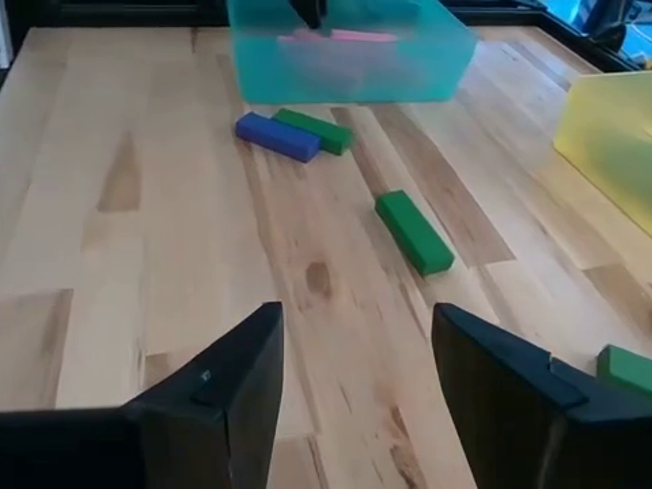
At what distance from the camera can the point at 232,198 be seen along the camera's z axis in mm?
350

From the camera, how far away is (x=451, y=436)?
23.3 centimetres

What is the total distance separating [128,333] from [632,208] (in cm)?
40.9

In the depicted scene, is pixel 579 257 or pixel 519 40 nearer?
pixel 579 257

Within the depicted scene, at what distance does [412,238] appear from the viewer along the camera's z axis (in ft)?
1.043

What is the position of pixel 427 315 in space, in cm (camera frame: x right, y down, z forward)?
(6.6, 4.6, 28.7)

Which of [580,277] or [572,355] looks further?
[580,277]

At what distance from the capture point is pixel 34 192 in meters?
0.334

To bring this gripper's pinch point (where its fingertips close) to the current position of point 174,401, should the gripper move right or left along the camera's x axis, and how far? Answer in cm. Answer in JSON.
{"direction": "left", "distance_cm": 3.2}

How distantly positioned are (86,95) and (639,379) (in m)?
0.509

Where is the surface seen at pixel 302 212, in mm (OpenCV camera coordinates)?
(-18, -25, 345)

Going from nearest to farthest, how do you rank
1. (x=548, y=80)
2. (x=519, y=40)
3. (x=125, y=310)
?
(x=125, y=310), (x=548, y=80), (x=519, y=40)

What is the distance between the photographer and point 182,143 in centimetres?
39.5

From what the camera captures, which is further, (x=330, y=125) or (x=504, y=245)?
(x=330, y=125)

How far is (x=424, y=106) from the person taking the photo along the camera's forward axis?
1.585 ft

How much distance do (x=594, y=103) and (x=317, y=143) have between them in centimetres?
25.1

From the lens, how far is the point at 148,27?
1.841 ft

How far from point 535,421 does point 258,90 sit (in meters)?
0.434

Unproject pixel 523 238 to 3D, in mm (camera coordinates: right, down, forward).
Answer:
(157, -5, 349)

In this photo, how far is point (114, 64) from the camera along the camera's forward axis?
1.590 ft

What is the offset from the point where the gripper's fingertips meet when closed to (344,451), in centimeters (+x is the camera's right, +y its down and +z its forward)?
(-0.2, 8.6, 11.4)

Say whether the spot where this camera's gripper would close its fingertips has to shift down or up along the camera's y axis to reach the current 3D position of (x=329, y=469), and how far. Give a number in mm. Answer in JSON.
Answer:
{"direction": "down", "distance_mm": 92}

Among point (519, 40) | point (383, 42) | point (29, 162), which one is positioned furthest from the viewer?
point (519, 40)

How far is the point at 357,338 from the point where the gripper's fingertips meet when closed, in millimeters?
166

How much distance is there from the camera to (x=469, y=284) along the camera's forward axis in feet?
1.013

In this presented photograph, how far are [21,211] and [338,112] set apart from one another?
0.296 m

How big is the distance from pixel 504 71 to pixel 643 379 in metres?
0.439
